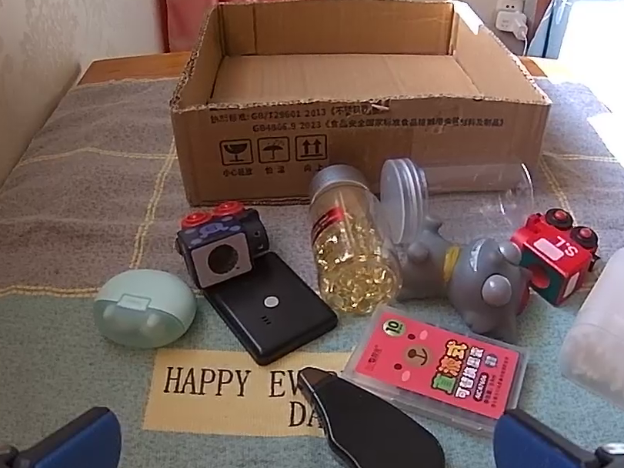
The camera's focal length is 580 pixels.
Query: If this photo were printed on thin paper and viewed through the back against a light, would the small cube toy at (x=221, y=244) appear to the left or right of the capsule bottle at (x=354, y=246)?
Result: Right.
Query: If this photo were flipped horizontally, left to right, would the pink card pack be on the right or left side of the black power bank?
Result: Left.
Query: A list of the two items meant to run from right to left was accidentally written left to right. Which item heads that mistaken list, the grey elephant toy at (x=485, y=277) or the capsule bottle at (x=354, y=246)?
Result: The capsule bottle.
